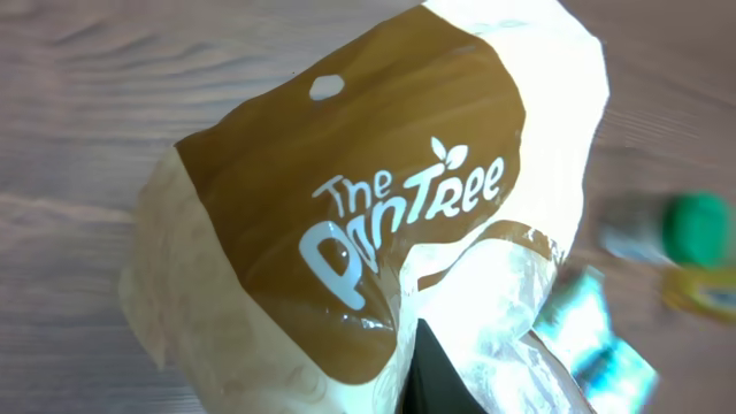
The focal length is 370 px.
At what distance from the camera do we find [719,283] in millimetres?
374

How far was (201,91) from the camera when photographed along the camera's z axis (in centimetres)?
26.8

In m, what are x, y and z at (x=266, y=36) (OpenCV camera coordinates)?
(-0.079, -0.131, 0.284)

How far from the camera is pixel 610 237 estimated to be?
1.263 ft

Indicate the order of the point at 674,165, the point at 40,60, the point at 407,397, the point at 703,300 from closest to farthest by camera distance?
the point at 407,397 < the point at 40,60 < the point at 703,300 < the point at 674,165

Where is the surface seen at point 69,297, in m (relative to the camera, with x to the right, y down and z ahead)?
(-0.194, 0.058, 0.239)

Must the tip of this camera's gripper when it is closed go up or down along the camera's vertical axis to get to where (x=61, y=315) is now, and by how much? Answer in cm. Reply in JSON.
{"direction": "down", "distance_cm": 3.5}

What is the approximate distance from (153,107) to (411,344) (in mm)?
261

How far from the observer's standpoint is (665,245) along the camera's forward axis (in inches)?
12.90

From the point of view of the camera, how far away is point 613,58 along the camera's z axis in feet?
1.350

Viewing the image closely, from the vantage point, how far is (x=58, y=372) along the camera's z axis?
0.236 meters

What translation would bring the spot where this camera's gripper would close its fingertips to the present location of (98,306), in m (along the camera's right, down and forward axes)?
(-0.178, 0.031, 0.149)

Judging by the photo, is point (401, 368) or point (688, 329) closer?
point (401, 368)

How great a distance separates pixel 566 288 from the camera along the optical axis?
0.360 m

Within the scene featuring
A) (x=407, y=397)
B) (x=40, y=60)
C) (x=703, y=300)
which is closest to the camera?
(x=407, y=397)

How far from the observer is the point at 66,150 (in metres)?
0.240

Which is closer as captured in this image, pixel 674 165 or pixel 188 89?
pixel 188 89

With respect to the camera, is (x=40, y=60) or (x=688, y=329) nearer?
(x=40, y=60)

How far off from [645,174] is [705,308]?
15.3cm

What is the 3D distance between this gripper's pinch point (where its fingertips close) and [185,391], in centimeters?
23.0

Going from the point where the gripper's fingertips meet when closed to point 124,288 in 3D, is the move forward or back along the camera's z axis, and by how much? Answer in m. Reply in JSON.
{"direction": "forward", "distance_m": 0.154}

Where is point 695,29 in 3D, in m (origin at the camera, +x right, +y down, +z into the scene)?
(0.405, -0.222, 0.461)

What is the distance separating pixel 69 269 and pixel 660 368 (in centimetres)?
58.6

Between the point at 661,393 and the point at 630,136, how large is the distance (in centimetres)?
30.2

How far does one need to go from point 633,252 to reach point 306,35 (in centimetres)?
36.4

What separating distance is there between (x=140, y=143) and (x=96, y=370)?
0.154 m

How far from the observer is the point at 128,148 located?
0.826 feet
